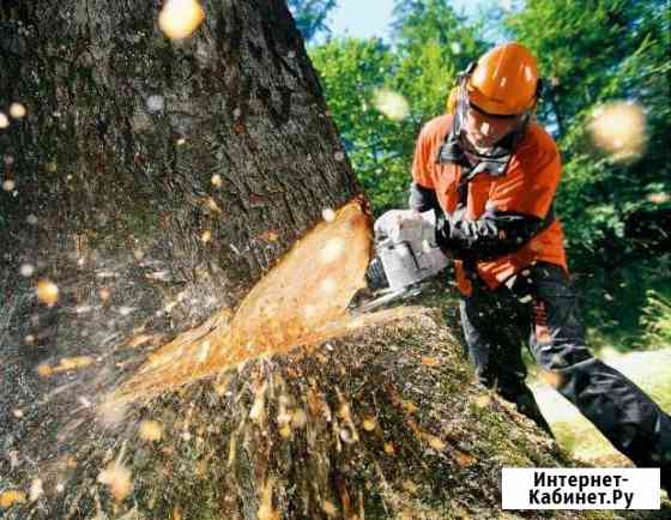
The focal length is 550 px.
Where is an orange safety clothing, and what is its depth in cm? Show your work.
Position in the image: (499, 197)
Endpoints: (427, 125), (566, 268)
Size in pixels = √((566 − 427)² + (268 − 125)²) = 199 px
Real size ≈ 62.2 cm
Distance from the camera = focal length × real size / size in pixels = 550 × 62.2 / 199 = 171.9 cm
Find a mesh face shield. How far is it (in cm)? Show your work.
Position in the image: (484, 121)
Endpoints: (457, 101), (508, 161)
Size in pixels = √((508 − 457)² + (161 − 101)²) = 79 px
Real size ≈ 24.7 cm
Distance from the camera = focal length × real size / size in pixels = 550 × 24.7 / 79 = 172.0 cm
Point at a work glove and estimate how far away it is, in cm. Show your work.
Position in the image: (407, 227)
Endpoints: (375, 224), (435, 229)
Size in pixels = √((435 − 375)² + (229 − 224)²) = 60 px
Real size ≈ 20.2 cm
Distance from the camera = focal length × real size / size in pixels = 550 × 20.2 / 60 = 185.2 cm
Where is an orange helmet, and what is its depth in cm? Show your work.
Position in the image: (505, 80)
Endpoints: (479, 108), (530, 52)
Size in pixels = √((530 − 479)² + (108 − 52)²) = 76 px
Real size ≈ 22.8 cm
Distance from the camera = focal length × real size / size in pixels = 550 × 22.8 / 76 = 165.0 cm
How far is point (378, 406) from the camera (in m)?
1.173
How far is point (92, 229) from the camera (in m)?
1.337
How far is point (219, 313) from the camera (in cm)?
130.8
